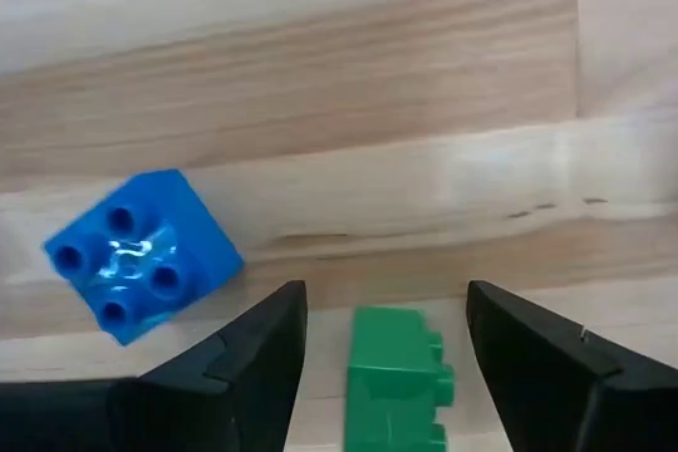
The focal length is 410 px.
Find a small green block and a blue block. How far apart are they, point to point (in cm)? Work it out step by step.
Small green block: pixel (401, 383), depth ~ 8.7 cm
Blue block: pixel (143, 255), depth ~ 9.4 cm
Difference in the image plane ~ 6.5 cm
Depth difference = 9.4 - 8.7 = 0.7 cm
Total distance = sqrt(difference in the image plane**2 + depth difference**2) = sqrt(6.5**2 + 0.7**2) = 6.5 cm
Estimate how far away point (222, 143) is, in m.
0.110
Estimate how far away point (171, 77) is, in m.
0.107
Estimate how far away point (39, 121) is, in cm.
11.1
